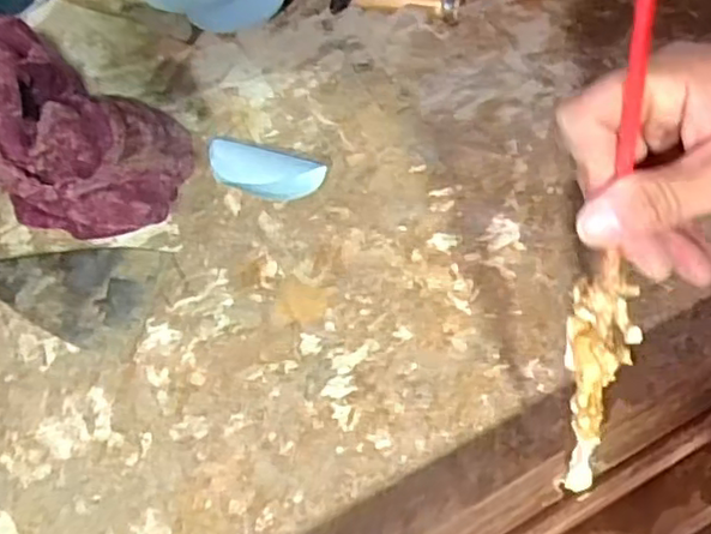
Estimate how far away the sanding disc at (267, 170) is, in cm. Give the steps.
Edge pixels: (208, 155), (324, 182)
True size ≈ 9.1 cm
Size in the image = √((324 - 208)² + (182 - 155)²) = 119 px
Focal length ≈ 750 px
Depth = focal length · true size / size in the image = 750 · 9.1 / 119 = 57.4 cm
